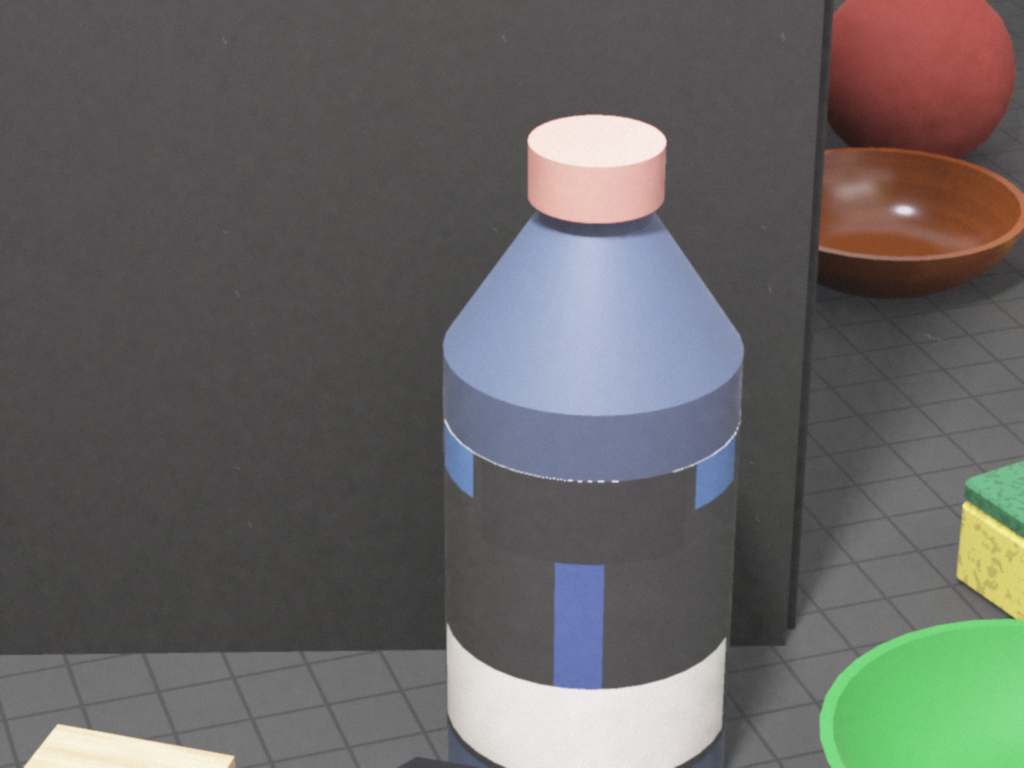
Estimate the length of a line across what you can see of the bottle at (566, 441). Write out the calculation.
Actual size ≈ 6.7 cm
Opposite edges: (444, 441), (739, 441)
Size in the image = 739 - 444 = 295 px
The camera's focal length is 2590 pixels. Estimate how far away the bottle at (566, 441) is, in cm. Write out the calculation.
Distance = focal length * actual size / size in the image = 2590 * 6.7 / 295 = 58.8 cm
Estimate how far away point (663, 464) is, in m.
0.566
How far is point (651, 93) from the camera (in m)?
0.613
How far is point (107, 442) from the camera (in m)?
0.652
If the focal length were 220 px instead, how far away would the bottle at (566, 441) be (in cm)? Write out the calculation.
Distance = focal length * actual size / size in the image = 220 * 6.7 / 295 = 5.0 cm
